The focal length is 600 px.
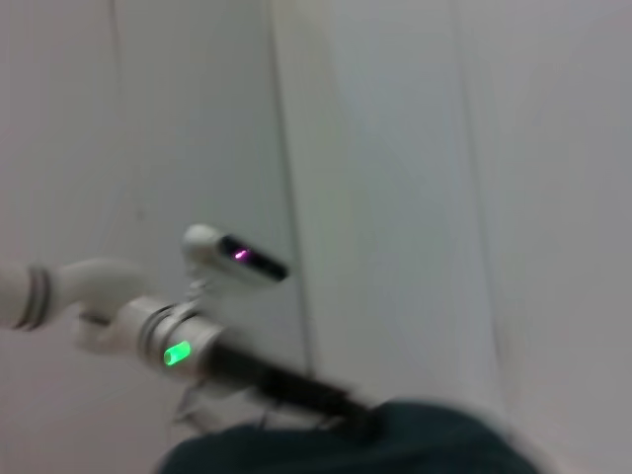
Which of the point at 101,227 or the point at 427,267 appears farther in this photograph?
the point at 101,227

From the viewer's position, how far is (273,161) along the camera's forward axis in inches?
57.25

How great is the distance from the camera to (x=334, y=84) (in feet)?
3.55

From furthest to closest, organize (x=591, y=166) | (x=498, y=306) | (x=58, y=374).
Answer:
1. (x=58, y=374)
2. (x=498, y=306)
3. (x=591, y=166)

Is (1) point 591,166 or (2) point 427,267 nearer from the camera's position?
(1) point 591,166

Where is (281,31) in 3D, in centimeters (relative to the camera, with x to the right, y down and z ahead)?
(-8.8, -44.9, 129.5)

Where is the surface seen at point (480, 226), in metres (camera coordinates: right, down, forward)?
(0.198, -0.016, 0.750)

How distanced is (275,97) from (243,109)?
0.09 metres

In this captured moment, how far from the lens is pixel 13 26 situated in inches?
52.30

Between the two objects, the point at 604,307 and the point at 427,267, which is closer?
the point at 604,307

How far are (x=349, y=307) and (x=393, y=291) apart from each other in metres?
0.20

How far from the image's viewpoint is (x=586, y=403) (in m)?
0.64

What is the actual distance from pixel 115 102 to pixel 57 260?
0.39 meters

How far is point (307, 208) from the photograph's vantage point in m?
1.30

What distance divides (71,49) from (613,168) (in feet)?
3.97

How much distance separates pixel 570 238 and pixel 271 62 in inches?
37.84

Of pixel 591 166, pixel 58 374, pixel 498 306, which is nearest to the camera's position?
pixel 591 166

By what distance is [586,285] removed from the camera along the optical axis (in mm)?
609

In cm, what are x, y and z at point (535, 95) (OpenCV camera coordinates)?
(22.3, -15.1, 63.2)

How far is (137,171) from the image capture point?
139.9 cm

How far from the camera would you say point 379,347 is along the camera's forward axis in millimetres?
1070

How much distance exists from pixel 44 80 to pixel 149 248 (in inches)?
17.21

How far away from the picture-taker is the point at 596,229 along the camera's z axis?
586 millimetres
